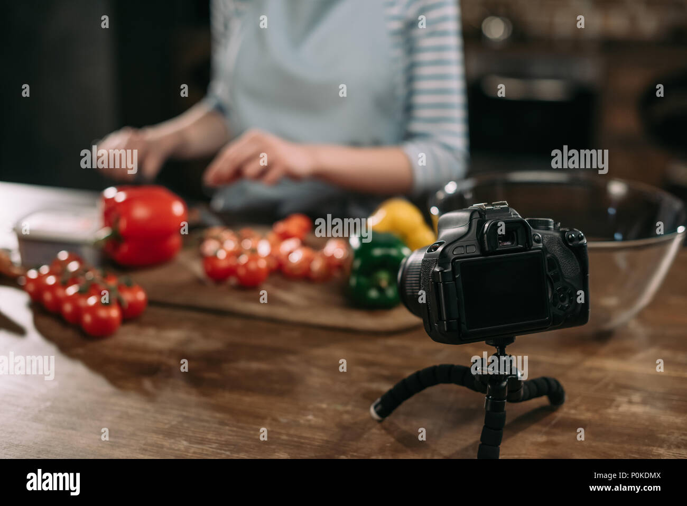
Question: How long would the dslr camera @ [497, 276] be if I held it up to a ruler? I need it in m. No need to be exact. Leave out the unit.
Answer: 0.14

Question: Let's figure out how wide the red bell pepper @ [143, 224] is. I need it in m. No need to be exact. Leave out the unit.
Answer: 0.10

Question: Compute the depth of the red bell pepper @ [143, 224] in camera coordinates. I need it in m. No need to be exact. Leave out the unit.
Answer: 1.16

